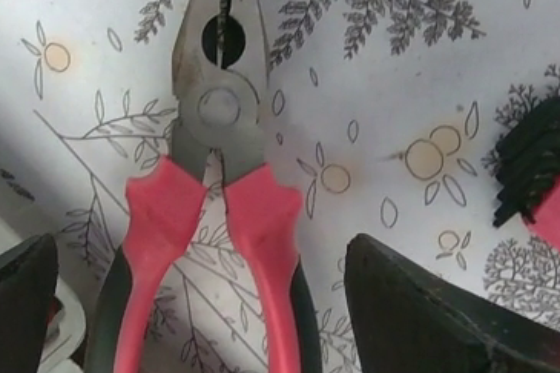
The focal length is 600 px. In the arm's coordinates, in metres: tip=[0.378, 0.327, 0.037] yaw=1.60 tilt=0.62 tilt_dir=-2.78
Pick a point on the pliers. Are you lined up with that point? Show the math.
Pliers: pixel (221, 48)
Going straight down, the gripper lands at: (204, 236)
Error right in the image ≈ 0.001 m
Error up in the image ≈ 0.046 m
Image right, in the arm's axes = (cos(yaw), sin(yaw)) = (cos(1.60), sin(1.60)) = (-0.029, 1.000)
Image up, in the arm's axes = (-sin(yaw), cos(yaw)) = (-1.000, -0.029)
Move = error right × image right + error up × image up = 0.001 × (-0.029, 1.000) + 0.046 × (-1.000, -0.029) = (-0.046, 0.000) m
Goal = tip + move = (0.378, 0.327) + (-0.046, 0.000) = (0.332, 0.327) m
Distance to move = √((-0.046)² + 0.000²) = 0.046 m
Lined up (within 0.02 m)? 0.046 ≥ 0.02, so no
